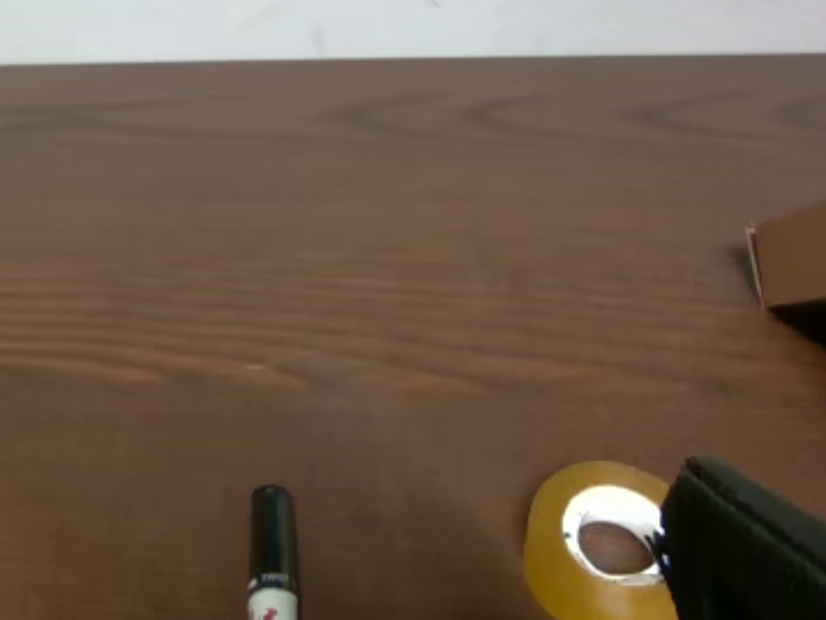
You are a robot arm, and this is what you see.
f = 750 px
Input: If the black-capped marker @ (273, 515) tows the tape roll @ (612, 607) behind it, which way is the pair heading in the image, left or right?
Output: left
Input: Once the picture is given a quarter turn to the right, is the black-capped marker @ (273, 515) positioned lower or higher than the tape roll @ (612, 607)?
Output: higher
